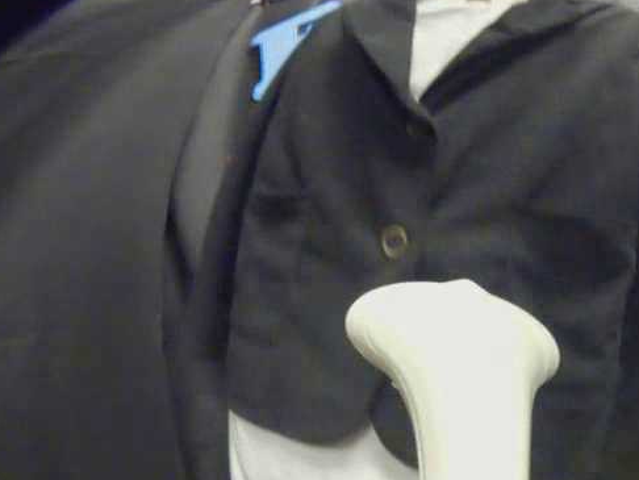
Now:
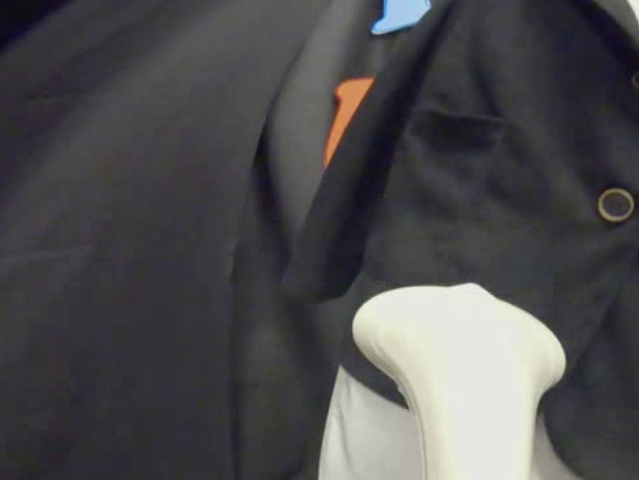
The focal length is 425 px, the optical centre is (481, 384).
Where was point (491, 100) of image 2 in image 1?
[299, 172]
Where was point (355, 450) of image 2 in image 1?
[251, 474]
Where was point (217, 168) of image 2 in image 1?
[134, 248]
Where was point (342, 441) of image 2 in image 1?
[241, 470]
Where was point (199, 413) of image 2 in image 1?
[157, 472]
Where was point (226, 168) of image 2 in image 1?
[141, 247]
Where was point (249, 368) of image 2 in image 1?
[194, 426]
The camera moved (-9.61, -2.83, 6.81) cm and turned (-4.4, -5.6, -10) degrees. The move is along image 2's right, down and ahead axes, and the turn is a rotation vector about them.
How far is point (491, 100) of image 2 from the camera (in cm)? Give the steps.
Match in image 1: (299, 172)
Lens distortion: too large to triangulate
Depth by eye ≈ 22.9 cm
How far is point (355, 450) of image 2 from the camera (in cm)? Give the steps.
Match in image 1: (251, 474)
Lens distortion: too large to triangulate
Depth by eye ≈ 30.8 cm
